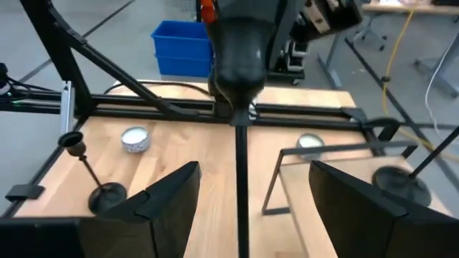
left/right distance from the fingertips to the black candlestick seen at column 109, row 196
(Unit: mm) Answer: 242 millimeters to the left to line up with the black candlestick seen at column 109, row 196.
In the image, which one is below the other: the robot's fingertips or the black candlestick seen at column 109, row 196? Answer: The black candlestick seen at column 109, row 196 appears below the robot's fingertips in the image.
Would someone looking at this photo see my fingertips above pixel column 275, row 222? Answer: Yes.
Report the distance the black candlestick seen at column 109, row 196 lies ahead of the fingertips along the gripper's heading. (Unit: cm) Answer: 27.0 centimeters along the approach axis.
